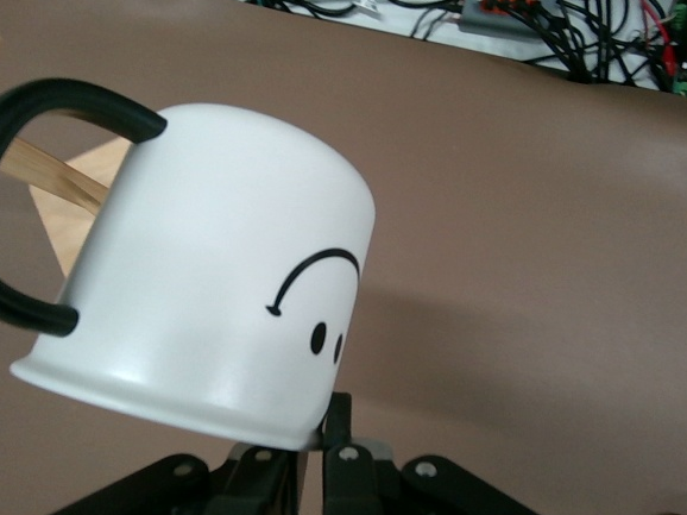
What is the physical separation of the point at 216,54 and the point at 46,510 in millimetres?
490

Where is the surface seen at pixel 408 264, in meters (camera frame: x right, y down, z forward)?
(0.066, 0.007, 0.468)

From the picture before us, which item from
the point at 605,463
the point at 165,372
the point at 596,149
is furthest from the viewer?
the point at 596,149

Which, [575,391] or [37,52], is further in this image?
[37,52]

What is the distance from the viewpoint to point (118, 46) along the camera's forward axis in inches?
19.83

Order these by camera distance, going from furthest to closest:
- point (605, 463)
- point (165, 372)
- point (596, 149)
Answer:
1. point (596, 149)
2. point (605, 463)
3. point (165, 372)

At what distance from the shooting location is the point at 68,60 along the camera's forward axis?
0.50 meters

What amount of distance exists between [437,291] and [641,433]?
239 millimetres

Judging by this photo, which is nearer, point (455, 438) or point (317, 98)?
point (455, 438)

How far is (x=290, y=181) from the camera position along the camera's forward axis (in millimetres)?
123

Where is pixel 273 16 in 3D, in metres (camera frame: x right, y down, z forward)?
(-0.076, -0.265, 0.505)

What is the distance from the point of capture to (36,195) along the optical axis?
0.47 metres

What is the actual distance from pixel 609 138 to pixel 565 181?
68 millimetres

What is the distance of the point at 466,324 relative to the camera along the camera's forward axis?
45.8 centimetres

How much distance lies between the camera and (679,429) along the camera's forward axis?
17.38 inches

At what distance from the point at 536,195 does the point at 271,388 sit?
43.2 cm

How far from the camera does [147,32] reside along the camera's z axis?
505 millimetres

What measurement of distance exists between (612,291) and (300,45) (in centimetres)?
41.7

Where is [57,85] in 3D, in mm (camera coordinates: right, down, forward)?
(-61, -37, 98)

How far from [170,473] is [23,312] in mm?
49

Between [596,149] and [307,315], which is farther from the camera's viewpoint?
[596,149]

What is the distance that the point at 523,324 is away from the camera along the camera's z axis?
18.02 inches

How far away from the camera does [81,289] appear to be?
0.367 feet
